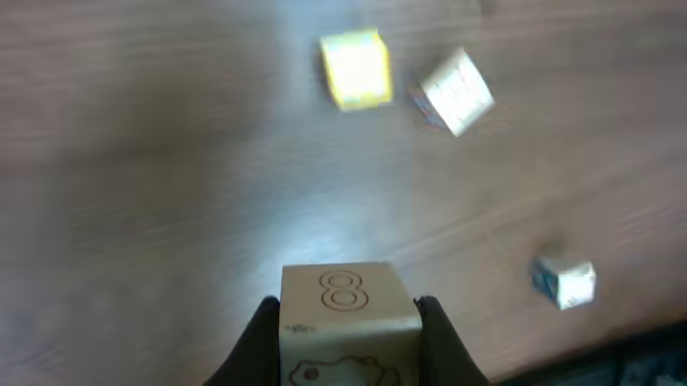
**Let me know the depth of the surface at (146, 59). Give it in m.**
roughly 0.179 m

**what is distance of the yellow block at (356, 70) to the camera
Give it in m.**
roughly 0.176 m

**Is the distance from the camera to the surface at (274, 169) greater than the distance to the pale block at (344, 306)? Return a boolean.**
true

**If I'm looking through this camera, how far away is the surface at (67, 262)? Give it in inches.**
roughly 8.3 in

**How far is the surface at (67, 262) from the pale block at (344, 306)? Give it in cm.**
roughly 21.4 cm

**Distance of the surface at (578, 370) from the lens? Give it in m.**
roughly 0.339 m

